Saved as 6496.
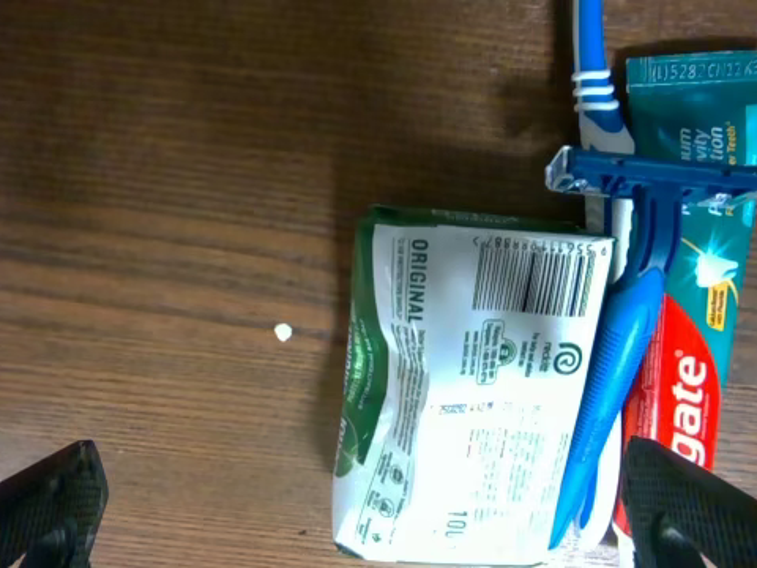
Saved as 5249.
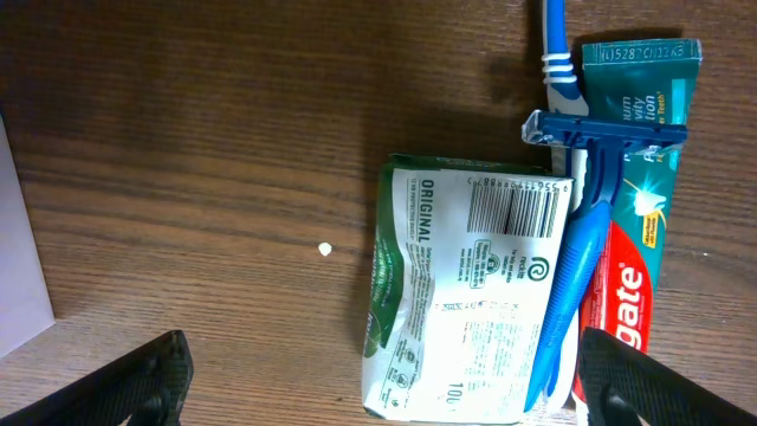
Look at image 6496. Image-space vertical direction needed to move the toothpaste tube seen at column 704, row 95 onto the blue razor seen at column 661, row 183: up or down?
Down
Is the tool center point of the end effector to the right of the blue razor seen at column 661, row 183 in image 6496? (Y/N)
N
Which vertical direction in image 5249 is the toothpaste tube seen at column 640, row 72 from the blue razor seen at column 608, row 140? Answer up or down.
Up
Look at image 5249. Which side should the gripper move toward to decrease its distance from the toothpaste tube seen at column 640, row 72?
Right
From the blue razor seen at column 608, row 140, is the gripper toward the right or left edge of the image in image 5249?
Left
